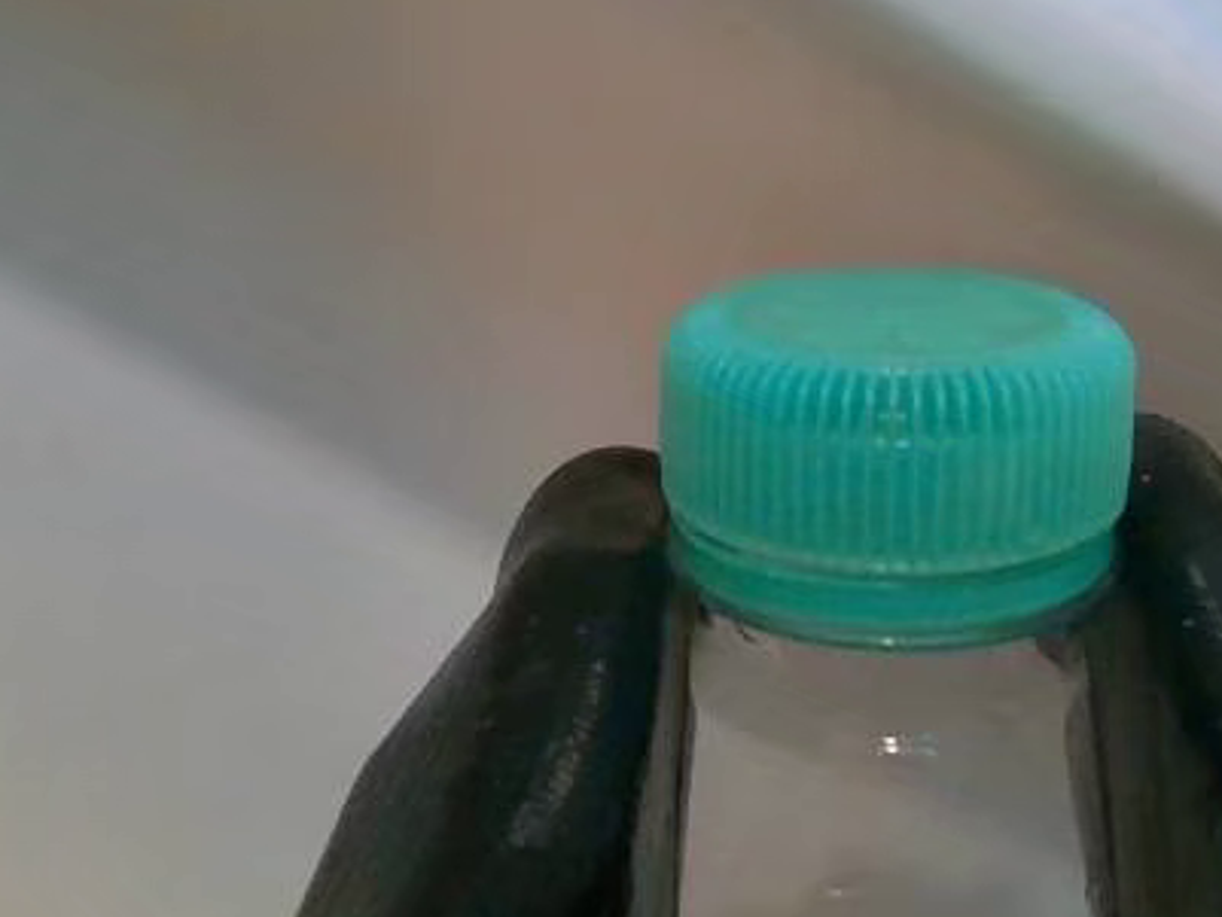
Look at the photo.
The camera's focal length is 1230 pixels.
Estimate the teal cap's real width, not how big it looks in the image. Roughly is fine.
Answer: 3 cm.
